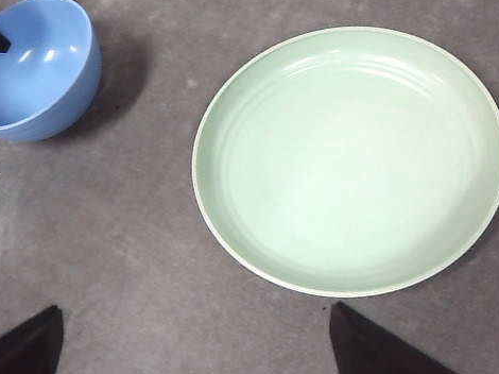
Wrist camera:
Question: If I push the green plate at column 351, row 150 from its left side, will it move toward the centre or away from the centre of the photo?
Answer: away from the centre

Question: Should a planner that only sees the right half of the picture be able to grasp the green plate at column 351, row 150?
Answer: yes

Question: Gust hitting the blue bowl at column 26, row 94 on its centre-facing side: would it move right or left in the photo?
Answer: left

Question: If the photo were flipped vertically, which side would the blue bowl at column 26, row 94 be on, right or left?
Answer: left

